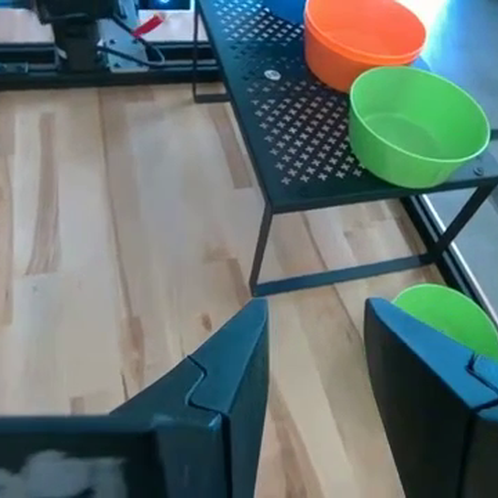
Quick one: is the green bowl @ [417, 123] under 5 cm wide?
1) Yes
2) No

2

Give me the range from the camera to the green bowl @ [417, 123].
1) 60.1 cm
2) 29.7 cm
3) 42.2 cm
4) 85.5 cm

3

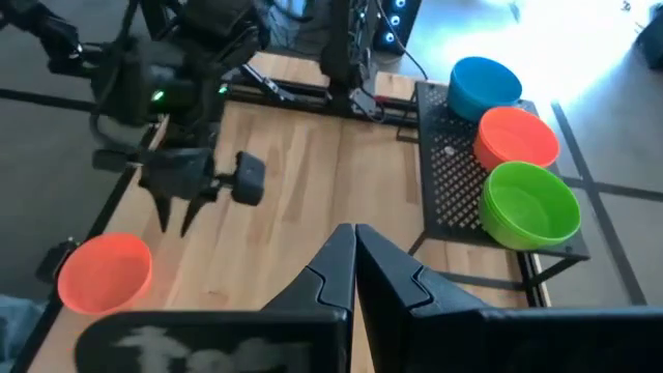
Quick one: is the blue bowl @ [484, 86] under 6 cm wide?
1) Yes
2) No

2

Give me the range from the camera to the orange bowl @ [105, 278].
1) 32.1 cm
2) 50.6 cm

2

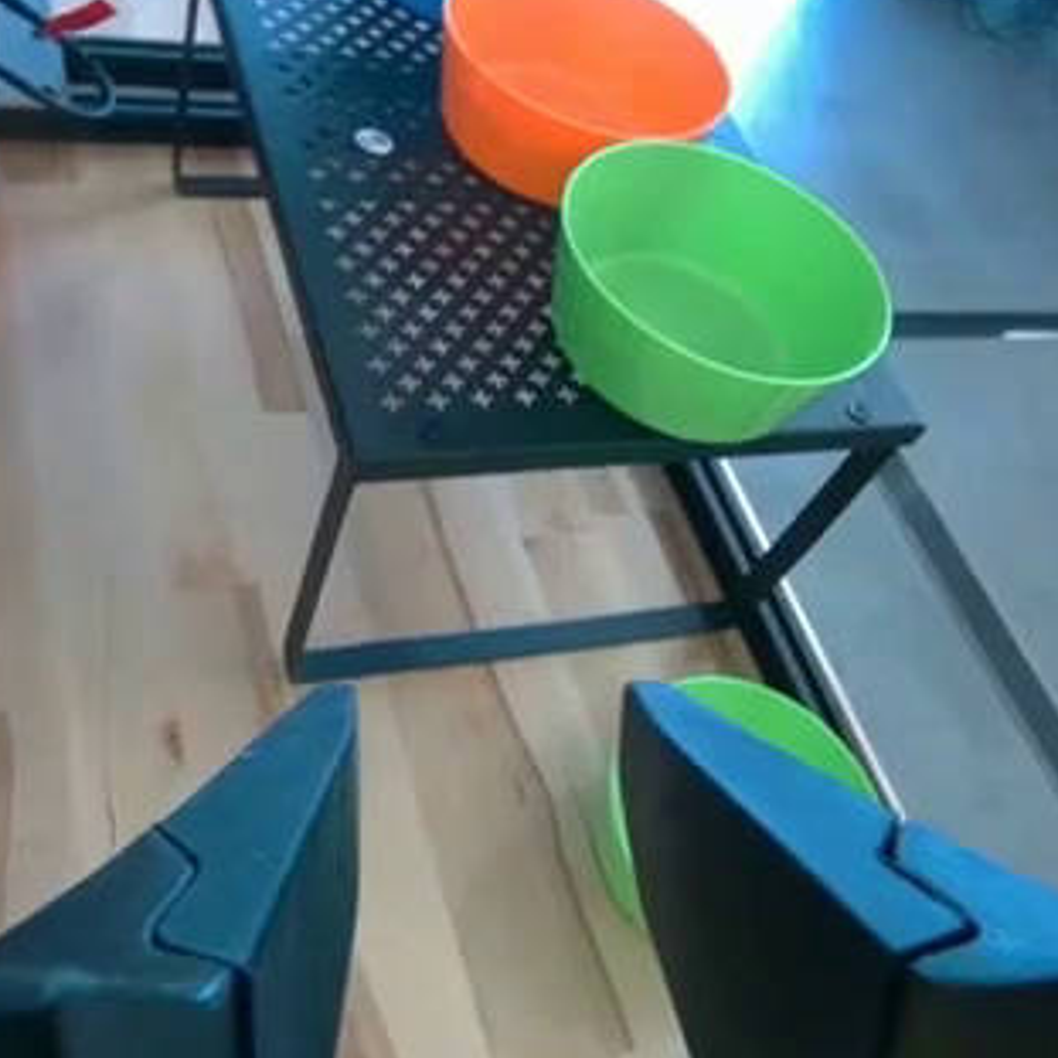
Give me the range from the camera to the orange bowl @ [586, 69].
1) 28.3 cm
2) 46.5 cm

2

